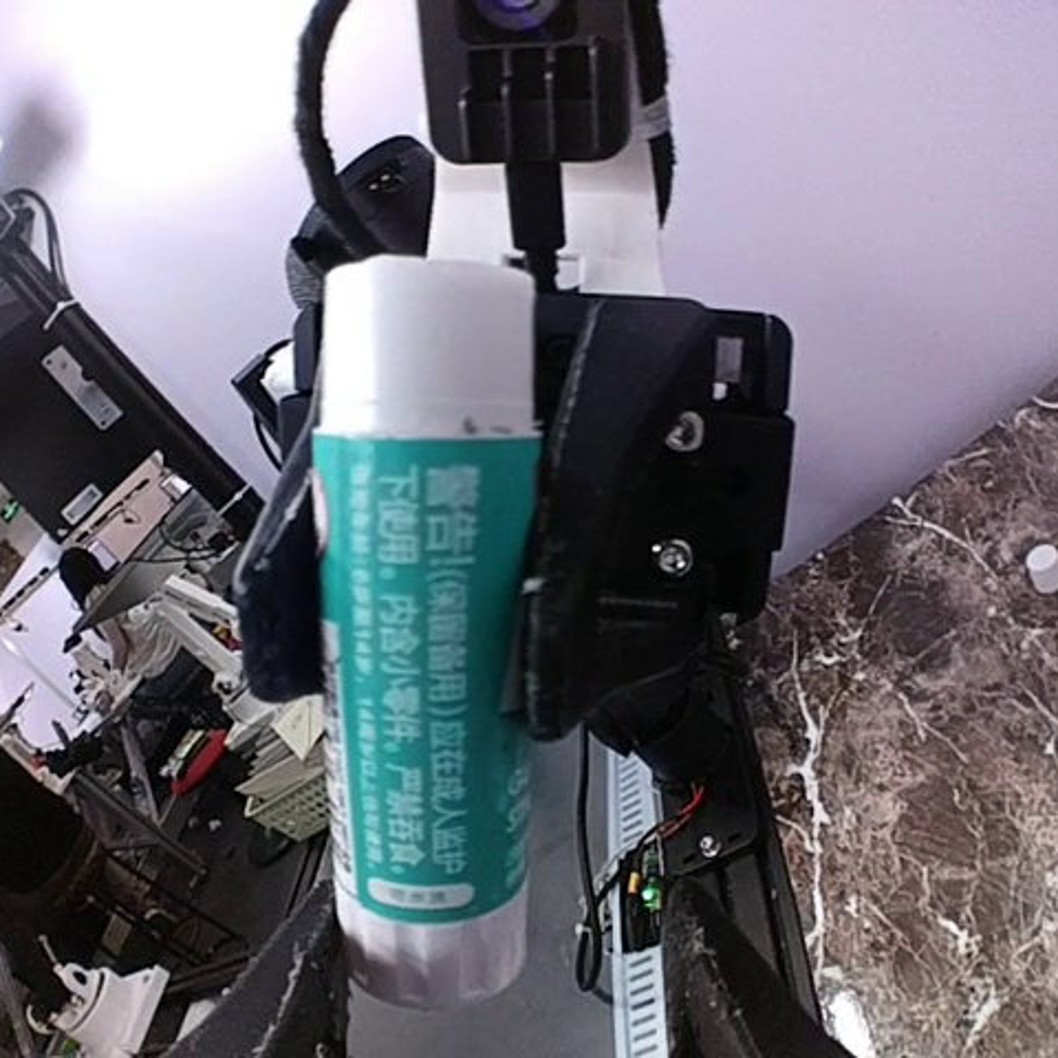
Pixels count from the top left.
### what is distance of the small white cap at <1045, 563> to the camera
~15.7 in

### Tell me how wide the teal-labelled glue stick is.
~0.7 in

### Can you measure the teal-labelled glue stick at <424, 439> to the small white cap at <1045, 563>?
~19.2 in

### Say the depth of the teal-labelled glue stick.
~2.6 in

